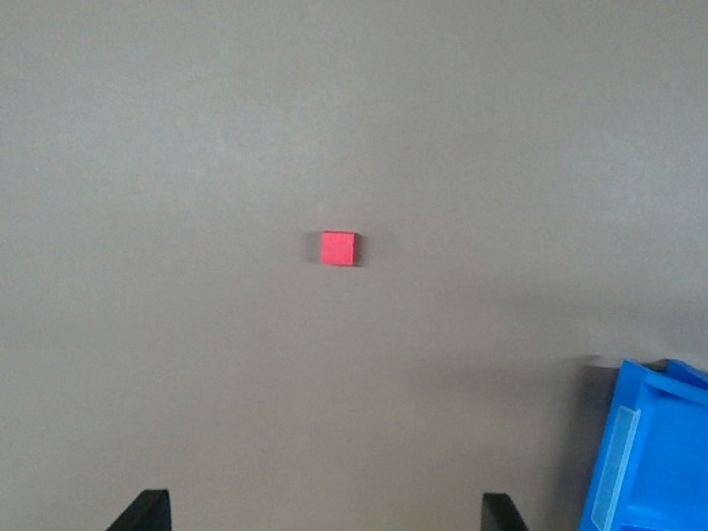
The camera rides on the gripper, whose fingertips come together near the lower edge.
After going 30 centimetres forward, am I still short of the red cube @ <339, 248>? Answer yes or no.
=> yes
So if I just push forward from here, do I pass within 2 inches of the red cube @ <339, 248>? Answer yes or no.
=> no
